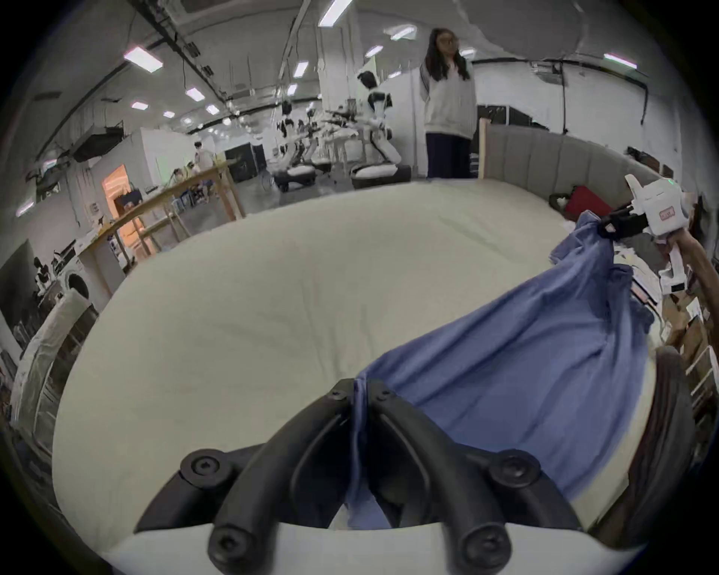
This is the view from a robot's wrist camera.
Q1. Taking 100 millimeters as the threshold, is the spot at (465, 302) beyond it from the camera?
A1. yes

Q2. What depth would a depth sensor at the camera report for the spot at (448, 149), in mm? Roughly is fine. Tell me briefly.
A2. Close to 1193 millimeters.

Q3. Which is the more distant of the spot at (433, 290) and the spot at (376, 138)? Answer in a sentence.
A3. That would be the spot at (376, 138).

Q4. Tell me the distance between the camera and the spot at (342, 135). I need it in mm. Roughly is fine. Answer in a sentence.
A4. It's roughly 3101 millimeters from the lens.

